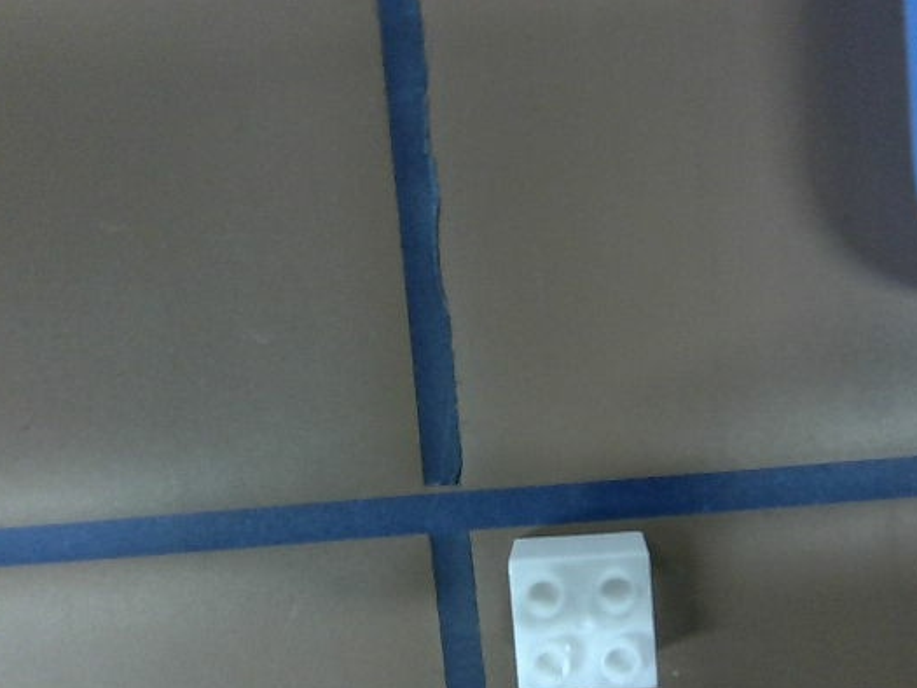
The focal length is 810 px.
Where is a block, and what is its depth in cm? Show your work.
Location: (580, 589)
Endpoints: (513, 617), (652, 610)
Size in pixels = sqrt((652 - 513)^2 + (617 - 610)^2) = 139 px
Real size: about 3.2 cm
Distance from the camera = focal length * real size / size in pixels = 810 * 3.2 / 139 = 18.6 cm
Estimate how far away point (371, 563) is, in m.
0.204
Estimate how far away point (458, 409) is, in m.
0.199
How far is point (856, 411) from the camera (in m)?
0.193
